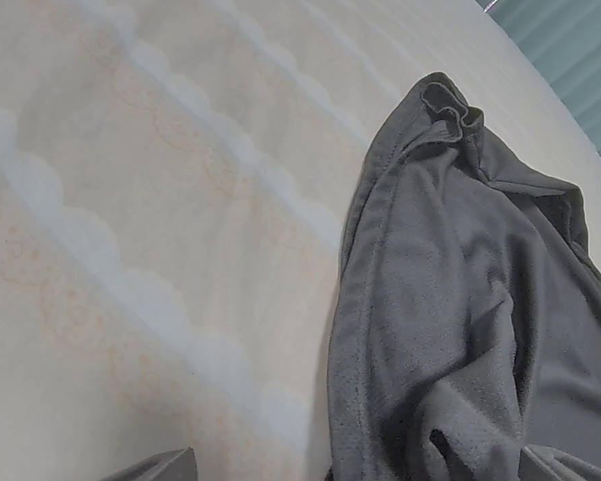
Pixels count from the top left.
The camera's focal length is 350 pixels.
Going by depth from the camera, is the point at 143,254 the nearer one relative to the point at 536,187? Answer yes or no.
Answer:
yes
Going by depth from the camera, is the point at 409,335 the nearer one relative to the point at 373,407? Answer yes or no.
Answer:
no
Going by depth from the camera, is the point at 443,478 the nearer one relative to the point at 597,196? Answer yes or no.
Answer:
yes
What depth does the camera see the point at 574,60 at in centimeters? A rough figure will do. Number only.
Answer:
108
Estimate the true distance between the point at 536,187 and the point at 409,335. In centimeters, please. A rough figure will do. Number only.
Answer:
20
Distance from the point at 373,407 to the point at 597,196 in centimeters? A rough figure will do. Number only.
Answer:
71
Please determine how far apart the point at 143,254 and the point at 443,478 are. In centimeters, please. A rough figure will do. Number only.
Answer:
13
